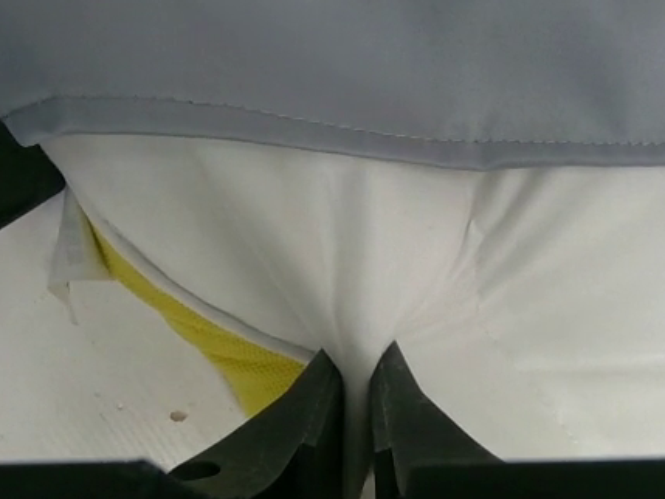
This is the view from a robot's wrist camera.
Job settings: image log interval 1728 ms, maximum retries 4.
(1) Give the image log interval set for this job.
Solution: 1728 ms
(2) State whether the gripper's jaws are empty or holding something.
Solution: The jaws are holding a bunched fold of white fabric.
(3) point (273, 222) or point (450, 448) nearer to camera
Solution: point (450, 448)
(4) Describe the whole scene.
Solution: Two dark gripper fingers are pinching a piece of white fabric, pulling it into creases. Grey fabric with a stitched edge lies across the top, and a strip of yellow mesh-like material shows at the left above a pale surface.
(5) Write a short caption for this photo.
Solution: A robot gripper pinches a fold of pale cloth.
(6) Which is further off, the grey hem at pixel (428, 146) or point (330, 381)?
Solution: grey hem at pixel (428, 146)
(7) Check whether the distance from the camera to point (199, 312) exceeds 10 centimetres.
Solution: yes
